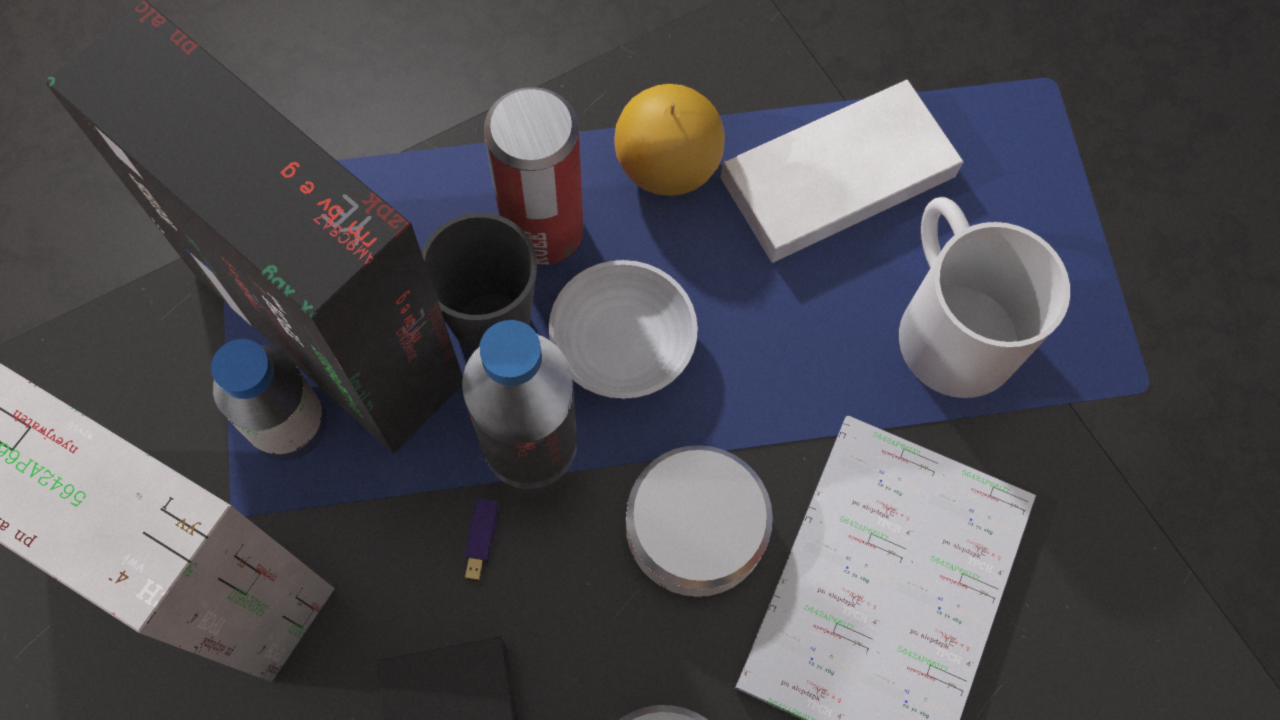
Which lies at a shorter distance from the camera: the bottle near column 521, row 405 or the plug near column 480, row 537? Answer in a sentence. Pretty sure it's the bottle.
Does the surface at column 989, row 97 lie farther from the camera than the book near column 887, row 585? yes
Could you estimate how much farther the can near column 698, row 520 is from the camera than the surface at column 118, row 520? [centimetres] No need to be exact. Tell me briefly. 19 cm more distance.
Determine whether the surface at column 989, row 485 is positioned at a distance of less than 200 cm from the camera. yes
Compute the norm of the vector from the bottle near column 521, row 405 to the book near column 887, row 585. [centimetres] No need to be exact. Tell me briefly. Approximately 25 cm.
